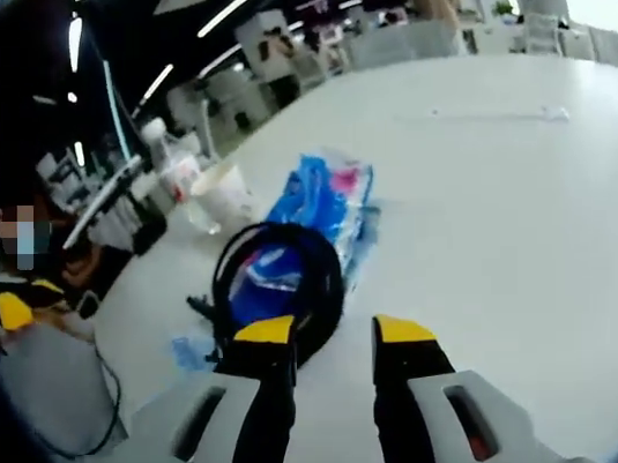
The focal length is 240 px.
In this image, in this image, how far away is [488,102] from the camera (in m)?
0.284

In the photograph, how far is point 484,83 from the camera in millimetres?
341

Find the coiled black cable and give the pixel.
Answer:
(281,273)

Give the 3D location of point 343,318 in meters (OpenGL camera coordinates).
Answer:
(0.024, -0.062, -0.167)

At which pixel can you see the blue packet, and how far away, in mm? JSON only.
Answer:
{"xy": [321, 198], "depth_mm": 211}

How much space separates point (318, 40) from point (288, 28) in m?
0.666

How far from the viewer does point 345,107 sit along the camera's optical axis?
507mm

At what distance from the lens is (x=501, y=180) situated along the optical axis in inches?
7.00

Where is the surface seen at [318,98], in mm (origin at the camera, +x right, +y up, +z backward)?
(25, 424, -703)

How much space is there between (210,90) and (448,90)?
4689mm

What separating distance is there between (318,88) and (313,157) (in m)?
0.797

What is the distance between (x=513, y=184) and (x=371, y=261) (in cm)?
15.7

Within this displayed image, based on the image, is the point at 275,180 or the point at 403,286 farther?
the point at 275,180

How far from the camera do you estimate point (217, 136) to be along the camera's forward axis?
4207mm

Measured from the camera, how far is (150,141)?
24.9cm

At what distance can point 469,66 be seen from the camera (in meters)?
0.453

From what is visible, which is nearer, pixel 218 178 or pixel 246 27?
pixel 218 178

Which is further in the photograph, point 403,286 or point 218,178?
point 218,178

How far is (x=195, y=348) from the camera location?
18.0cm
